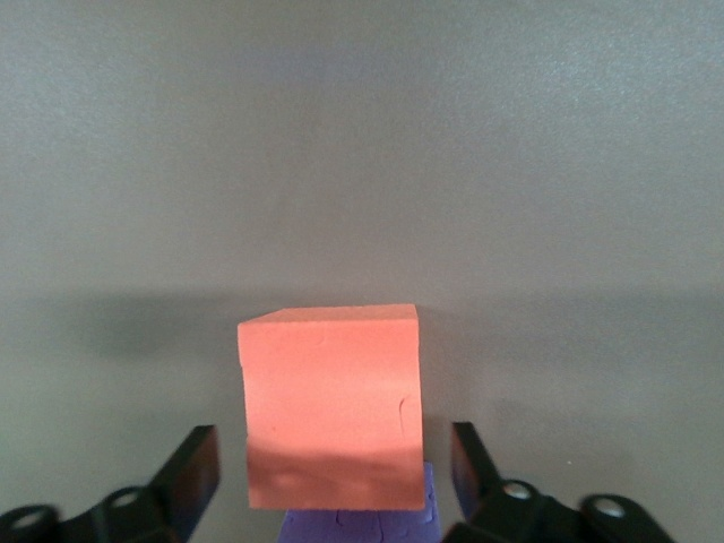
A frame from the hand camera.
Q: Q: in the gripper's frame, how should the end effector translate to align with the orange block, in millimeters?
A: 0mm left, 19mm up
